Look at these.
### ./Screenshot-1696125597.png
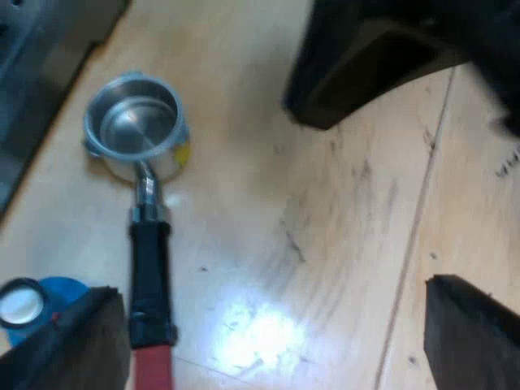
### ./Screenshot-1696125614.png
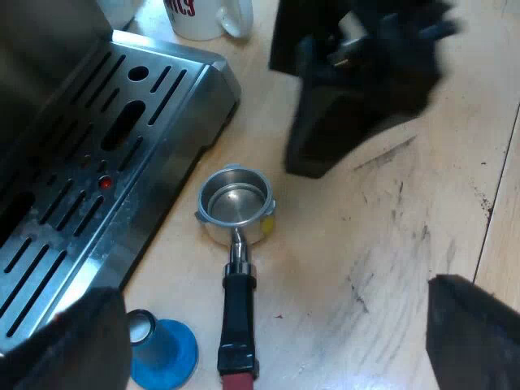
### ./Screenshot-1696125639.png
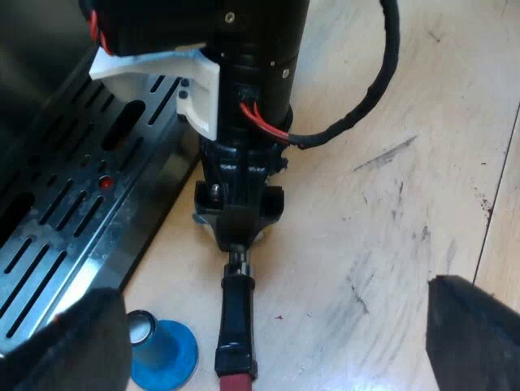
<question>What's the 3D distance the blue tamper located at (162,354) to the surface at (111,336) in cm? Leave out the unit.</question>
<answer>23.1</answer>
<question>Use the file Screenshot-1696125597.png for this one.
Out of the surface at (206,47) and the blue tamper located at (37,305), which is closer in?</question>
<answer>blue tamper located at (37,305)</answer>
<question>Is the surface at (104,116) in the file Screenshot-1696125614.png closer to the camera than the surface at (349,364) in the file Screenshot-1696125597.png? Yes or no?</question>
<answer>No.</answer>
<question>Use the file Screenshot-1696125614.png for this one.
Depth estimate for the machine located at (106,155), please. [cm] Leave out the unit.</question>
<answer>39.2</answer>
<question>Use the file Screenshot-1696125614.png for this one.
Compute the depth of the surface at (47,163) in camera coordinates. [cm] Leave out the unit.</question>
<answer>39.3</answer>
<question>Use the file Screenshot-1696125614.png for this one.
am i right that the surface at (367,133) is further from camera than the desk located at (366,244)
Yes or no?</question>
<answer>No.</answer>
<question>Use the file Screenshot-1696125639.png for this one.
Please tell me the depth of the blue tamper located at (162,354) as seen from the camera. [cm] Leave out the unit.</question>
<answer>32.3</answer>
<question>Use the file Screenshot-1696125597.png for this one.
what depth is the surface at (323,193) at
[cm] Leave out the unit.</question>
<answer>33.3</answer>
